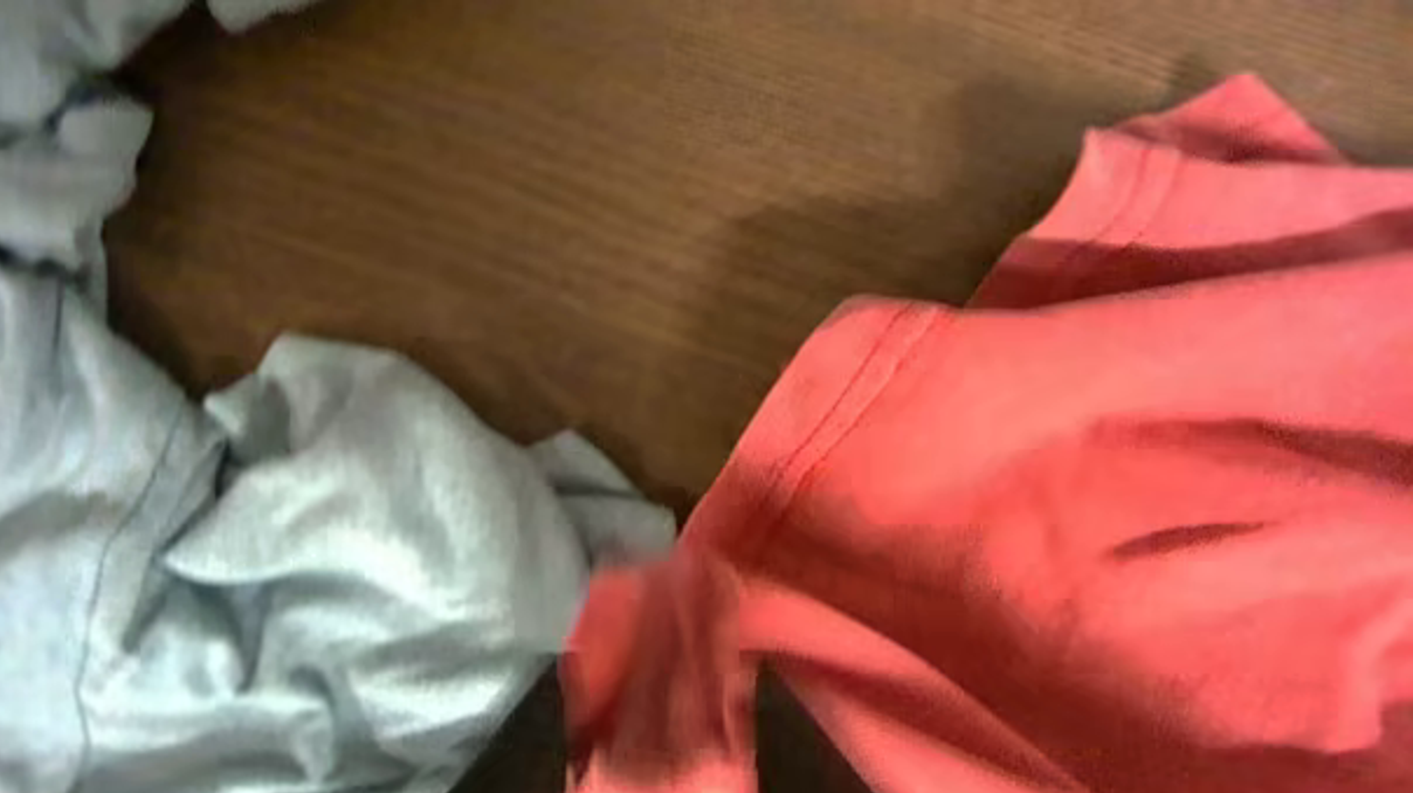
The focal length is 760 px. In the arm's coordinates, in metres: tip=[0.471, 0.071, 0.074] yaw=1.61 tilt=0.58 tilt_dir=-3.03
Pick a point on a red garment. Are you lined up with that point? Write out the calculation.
Red garment: at (1046, 541)
Spot straight below the gripper: (676, 615)
Error right in the picture ≈ 0.081 m
Error up in the picture ≈ 0.018 m
Picture right, in the arm's axes = (cos(yaw), sin(yaw)) = (cos(1.61), sin(1.61)) = (-0.039, 0.999)
Picture up, in the arm's axes = (-sin(yaw), cos(yaw)) = (-0.999, -0.039)
Move = error right × picture right + error up × picture up = 0.081 × (-0.039, 0.999) + 0.018 × (-0.999, -0.039) = (-0.021, 0.080) m
New position = tip + move = (0.471, 0.071) + (-0.021, 0.080) = (0.450, 0.151) m
Distance to move = √((-0.021)² + 0.080²) = 0.083 m
Lined up (within 0.02 m)? 0.083 ≥ 0.02, so no
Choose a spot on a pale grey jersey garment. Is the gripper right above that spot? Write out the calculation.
Pale grey jersey garment: at (251, 583)
Spot straight below the gripper: (676, 615)
Error right in the picture ≈ -0.095 m
Error up in the picture ≈ 0.006 m
Picture right, in the arm's axes = (cos(yaw), sin(yaw)) = (cos(1.61), sin(1.61)) = (-0.039, 0.999)
Picture up, in the arm's axes = (-sin(yaw), cos(yaw)) = (-0.999, -0.039)
Move = error right × picture right + error up × picture up = -0.095 × (-0.039, 0.999) + 0.006 × (-0.999, -0.039) = (-0.002, -0.095) m
New position = tip + move = (0.471, 0.071) + (-0.002, -0.095) = (0.469, -0.024) m
Distance to move = √((-0.002)² + (-0.095)²) = 0.095 m
Lined up (within 0.02 m)? 0.095 ≥ 0.02, so no
